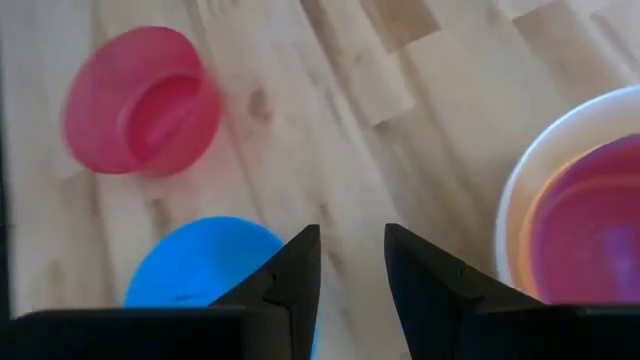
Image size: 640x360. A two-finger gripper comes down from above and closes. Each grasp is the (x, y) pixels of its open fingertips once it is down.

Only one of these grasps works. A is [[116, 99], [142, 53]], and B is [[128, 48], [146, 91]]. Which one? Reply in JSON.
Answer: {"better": "B", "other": "finger_hits_object"}

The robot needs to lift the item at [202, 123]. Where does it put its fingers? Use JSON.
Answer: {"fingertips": [[179, 124], [233, 138]]}

